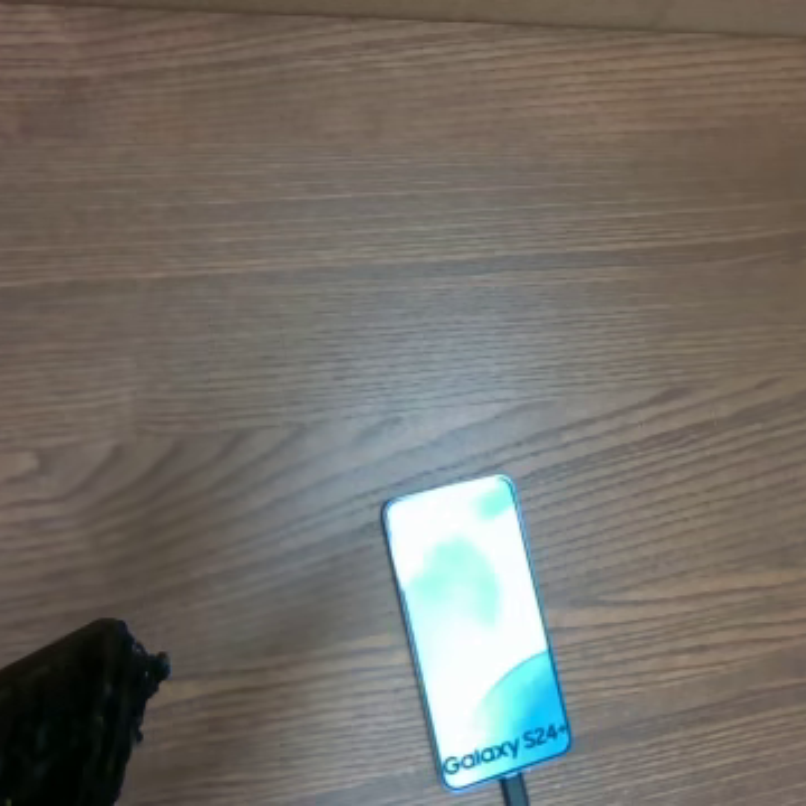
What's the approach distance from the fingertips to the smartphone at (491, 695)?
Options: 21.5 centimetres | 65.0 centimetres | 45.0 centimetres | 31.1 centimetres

21.5 centimetres

